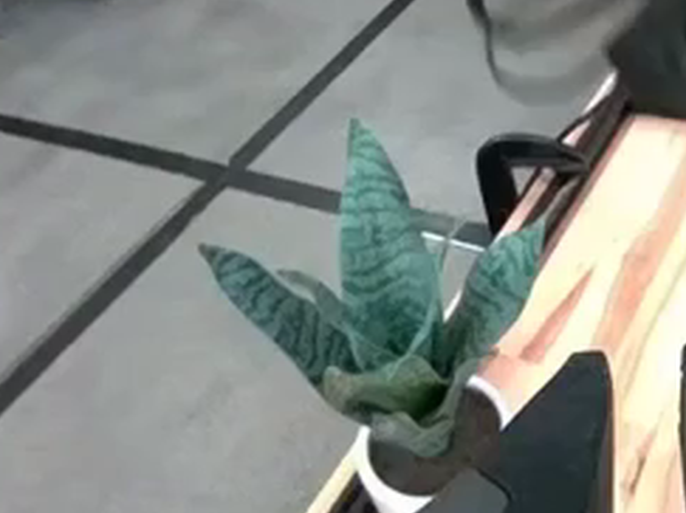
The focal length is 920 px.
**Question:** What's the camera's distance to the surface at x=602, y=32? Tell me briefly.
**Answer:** It's about 35.5cm away.

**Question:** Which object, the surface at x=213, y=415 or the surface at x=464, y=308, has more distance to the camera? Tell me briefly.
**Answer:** I think the surface at x=213, y=415.

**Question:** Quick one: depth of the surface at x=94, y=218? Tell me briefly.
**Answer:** Estimated at 246.1cm.

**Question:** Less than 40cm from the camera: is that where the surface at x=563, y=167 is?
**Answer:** No.

